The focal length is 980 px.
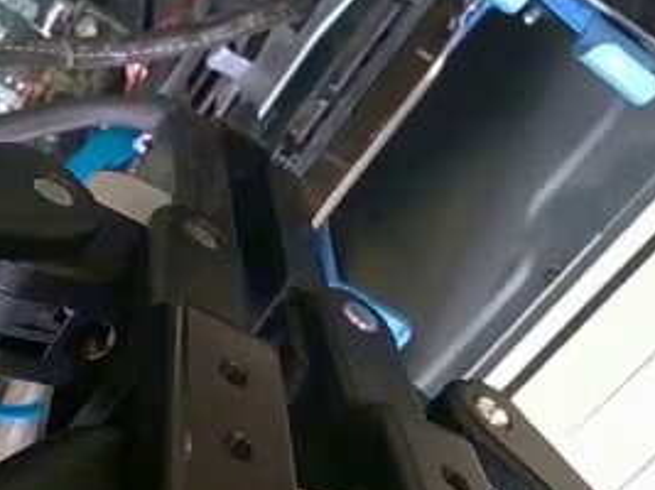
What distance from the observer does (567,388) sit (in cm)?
41.7

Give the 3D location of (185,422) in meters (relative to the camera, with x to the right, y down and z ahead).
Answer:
(-0.012, 0.015, 0.083)

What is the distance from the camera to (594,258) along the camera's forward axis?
199 millimetres

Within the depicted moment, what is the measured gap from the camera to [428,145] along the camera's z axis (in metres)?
0.29

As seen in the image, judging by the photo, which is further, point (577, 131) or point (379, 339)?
point (577, 131)

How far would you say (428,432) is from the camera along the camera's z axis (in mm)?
104

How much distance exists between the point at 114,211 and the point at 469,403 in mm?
49

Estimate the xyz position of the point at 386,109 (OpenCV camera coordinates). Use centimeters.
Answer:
(1.1, -2.7, 19.6)

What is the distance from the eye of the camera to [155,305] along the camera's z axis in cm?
10.0

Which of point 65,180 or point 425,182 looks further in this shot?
point 425,182

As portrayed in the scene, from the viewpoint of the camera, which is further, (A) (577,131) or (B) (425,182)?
(B) (425,182)

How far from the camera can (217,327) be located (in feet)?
0.33

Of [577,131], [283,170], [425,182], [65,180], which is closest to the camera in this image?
[65,180]

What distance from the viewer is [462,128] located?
0.928 feet

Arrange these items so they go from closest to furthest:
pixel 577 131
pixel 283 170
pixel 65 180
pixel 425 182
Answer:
pixel 65 180
pixel 283 170
pixel 577 131
pixel 425 182

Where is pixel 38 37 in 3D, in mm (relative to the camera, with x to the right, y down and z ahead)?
(-96, -69, 311)

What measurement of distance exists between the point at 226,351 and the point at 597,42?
0.11m

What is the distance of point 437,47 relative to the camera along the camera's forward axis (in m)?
0.19

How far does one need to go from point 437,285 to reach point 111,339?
0.15m

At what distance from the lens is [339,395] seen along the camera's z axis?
113 millimetres

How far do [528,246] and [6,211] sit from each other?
149 mm

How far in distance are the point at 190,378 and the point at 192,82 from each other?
17.5cm
